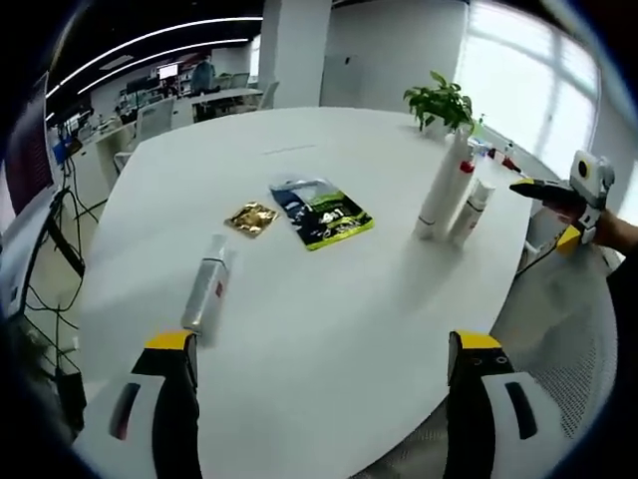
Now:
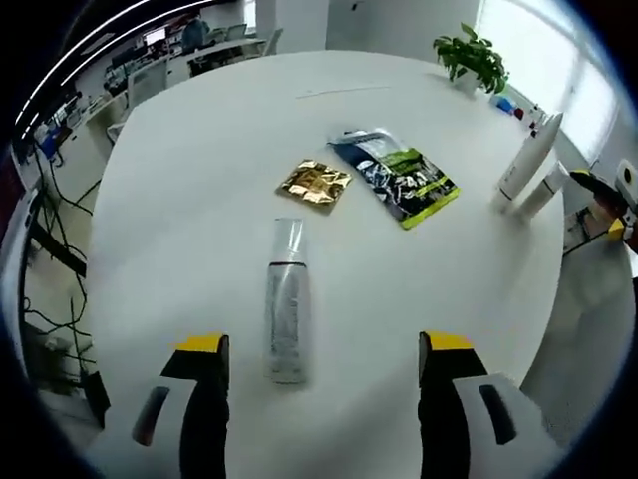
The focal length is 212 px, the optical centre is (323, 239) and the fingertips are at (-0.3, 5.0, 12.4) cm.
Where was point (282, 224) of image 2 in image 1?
[217, 238]
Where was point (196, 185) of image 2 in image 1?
[175, 213]
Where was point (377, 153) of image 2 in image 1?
[306, 196]
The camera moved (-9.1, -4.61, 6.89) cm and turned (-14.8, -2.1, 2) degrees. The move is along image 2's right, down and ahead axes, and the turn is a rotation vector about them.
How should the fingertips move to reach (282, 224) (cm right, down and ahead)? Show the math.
Same point in image 1: (217, 238)
Lens distortion: too large to triangulate
Estimated depth ≈ 16.7 cm
Right of the camera = (x - centre x) · depth / focal length = (282 - 323) · 16.7 / 212 = -3.2 cm
Down from the camera = (y - centre y) · depth / focal length = (224 - 239) · 16.7 / 212 = -1.2 cm
Offset = (right, down, depth) - fingertips = (-3.2, -1.2, 16.7) - (-0.3, 5.0, 12.4) = (-2.9, -6.2, 4.3) cm
Would the fingertips close on that exact spot? no
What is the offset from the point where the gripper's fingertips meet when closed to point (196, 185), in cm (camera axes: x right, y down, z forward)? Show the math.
Same point in image 1: (175, 213)
Lens distortion: too large to triangulate
Estimated depth ≈ 22.1 cm
Right of the camera ≈ -15.6 cm
Down from the camera ≈ -6.7 cm
Offset = (right, down, depth) - fingertips = (-15.6, -6.7, 22.1) - (-0.3, 5.0, 12.4) = (-15.3, -11.7, 9.7) cm
Would the fingertips close on that exact spot? no
